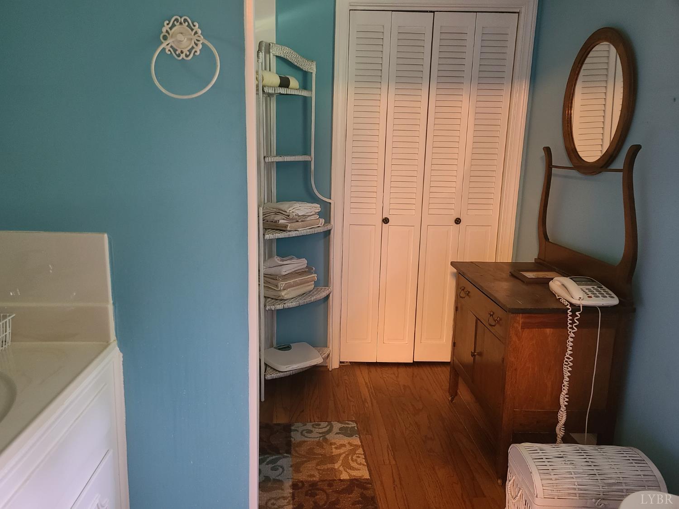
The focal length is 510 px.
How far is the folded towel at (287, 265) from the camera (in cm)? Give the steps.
Opposite edges: (263, 266), (307, 266)
Physical span ≈ 24.1 cm
Span in pixels = 307 - 263 = 44 px
Depth = focal length × physical span / span in pixels = 510 × 24.1 / 44 = 279.3 cm
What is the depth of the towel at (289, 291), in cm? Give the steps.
Opposite edges: (263, 292), (313, 288)
Physical span ≈ 27.9 cm
Span in pixels = √((313 - 263)² + (292 - 288)²) = 50 px
Depth = focal length × physical span / span in pixels = 510 × 27.9 / 50 = 284.6 cm
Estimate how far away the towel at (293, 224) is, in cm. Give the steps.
Opposite edges: (263, 226), (324, 223)
Physical span ≈ 33.7 cm
Span in pixels = √((324 - 263)² + (226 - 223)²) = 61 px
Depth = focal length × physical span / span in pixels = 510 × 33.7 / 61 = 281.8 cm
